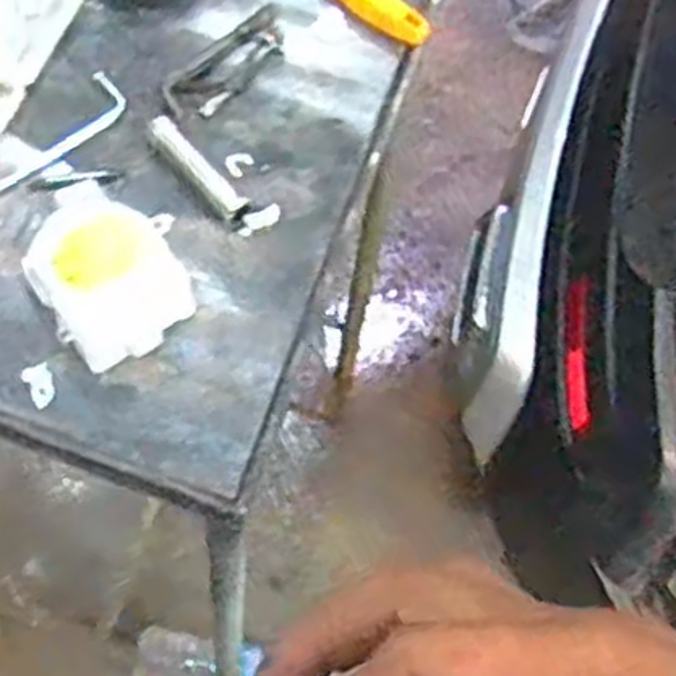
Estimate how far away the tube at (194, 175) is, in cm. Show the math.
Edges: (148, 122), (242, 218)
Actual size: about 8.7 cm
Apparent size = sqrt((242 - 148)^2 + (218 - 122)^2) = 134 px
Focal length: about 1040 px
Distance = focal length * actual size / apparent size = 1040 * 8.7 / 134 = 67.5 cm
